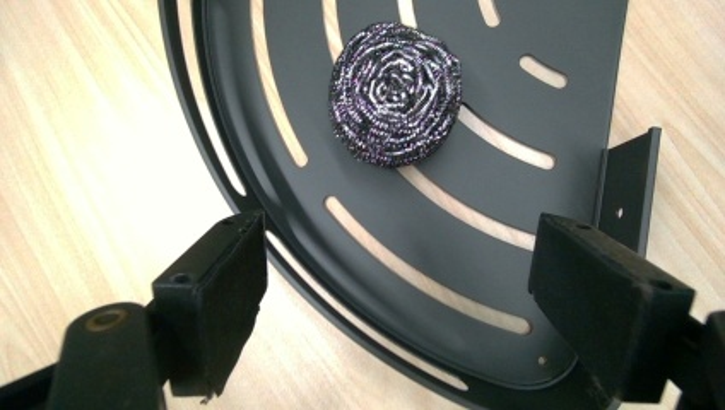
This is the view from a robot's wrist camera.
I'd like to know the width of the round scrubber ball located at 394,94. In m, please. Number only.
0.056

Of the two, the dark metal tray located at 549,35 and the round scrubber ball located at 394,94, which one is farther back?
dark metal tray

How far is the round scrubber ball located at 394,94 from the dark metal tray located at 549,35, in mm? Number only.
95

